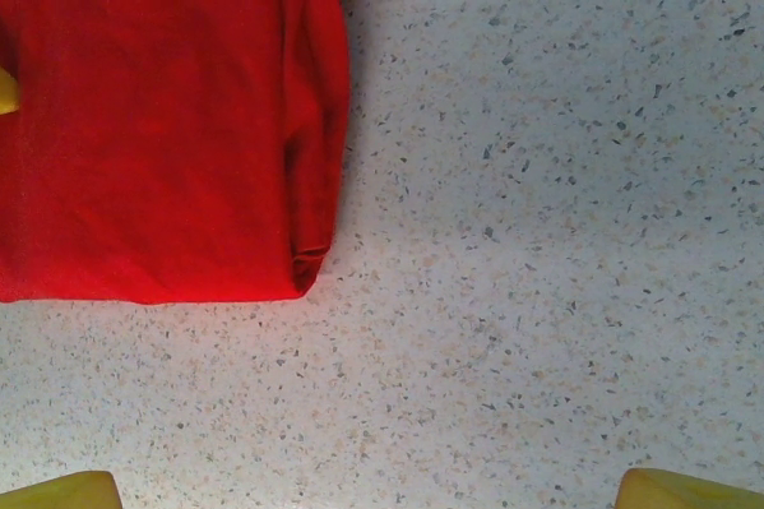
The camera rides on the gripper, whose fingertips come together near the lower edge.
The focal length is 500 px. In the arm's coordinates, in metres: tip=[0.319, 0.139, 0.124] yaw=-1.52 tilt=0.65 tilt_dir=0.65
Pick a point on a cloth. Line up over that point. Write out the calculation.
Cloth: at (162, 169)
Spot straight below the gripper: (479, 415)
Offset right in the image ≈ -0.127 m
Offset up in the image ≈ 0.107 m
Image right, in the arm's axes = (cos(yaw), sin(yaw)) = (cos(-1.52), sin(-1.52)) = (0.051, -0.999)
Image up, in the arm's axes = (-sin(yaw), cos(yaw)) = (0.999, 0.051)
Move = offset right × image right + offset up × image up = -0.127 × (0.051, -0.999) + 0.107 × (0.999, 0.051) = (0.100, 0.132) m
New position = tip + move = (0.319, 0.139) + (0.100, 0.132) = (0.419, 0.271) m
Length of the move = √(0.100² + 0.132²) = 0.166 m
Lined up before moving (within 0.02 m)? 0.166 ≥ 0.02, so no
